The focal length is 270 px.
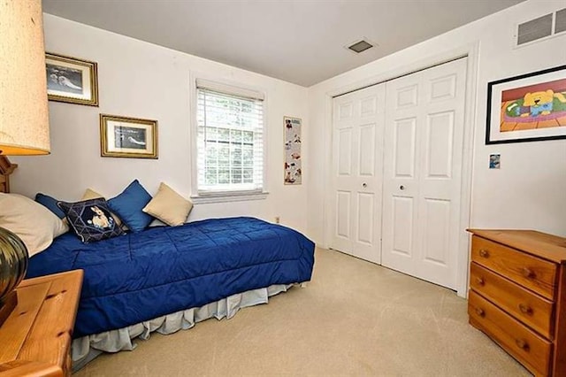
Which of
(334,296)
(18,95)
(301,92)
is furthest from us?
(301,92)

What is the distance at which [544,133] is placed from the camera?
6.48 feet

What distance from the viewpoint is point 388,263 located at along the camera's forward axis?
320 centimetres

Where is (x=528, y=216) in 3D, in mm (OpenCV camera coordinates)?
(1866, 212, 2057)

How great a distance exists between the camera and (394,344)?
5.80 feet

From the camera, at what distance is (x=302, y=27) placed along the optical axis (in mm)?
2475

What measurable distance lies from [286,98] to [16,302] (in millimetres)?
3580

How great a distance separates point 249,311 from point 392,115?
8.29 feet

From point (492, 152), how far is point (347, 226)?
188 cm

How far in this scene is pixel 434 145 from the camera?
2721mm

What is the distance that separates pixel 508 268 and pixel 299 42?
2.58 metres

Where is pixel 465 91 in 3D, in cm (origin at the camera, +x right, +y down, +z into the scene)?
(166, -88, 246)

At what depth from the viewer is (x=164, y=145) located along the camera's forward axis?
9.71 ft

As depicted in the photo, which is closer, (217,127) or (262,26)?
(262,26)

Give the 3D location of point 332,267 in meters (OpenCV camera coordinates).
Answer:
(0.58, 0.94, 3.21)

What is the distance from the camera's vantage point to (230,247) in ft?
6.88

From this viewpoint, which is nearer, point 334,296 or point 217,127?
point 334,296

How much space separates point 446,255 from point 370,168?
1259 mm

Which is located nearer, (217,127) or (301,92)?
(217,127)

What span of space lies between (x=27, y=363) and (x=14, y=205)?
1.56 metres

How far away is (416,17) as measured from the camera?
2.30 metres

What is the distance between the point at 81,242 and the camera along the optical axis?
201 centimetres

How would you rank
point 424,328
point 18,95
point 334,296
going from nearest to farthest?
point 18,95 → point 424,328 → point 334,296
